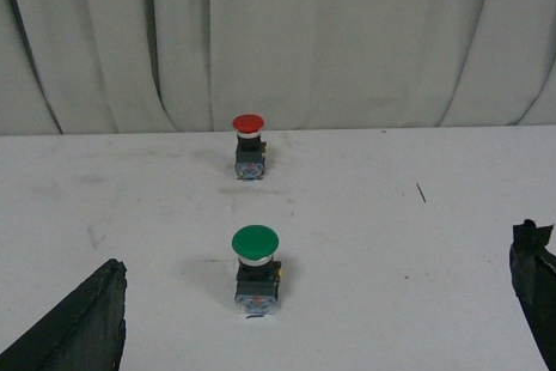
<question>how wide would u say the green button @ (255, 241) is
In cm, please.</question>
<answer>3.7 centimetres</answer>
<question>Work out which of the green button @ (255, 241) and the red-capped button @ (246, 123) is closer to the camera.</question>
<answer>the green button</answer>
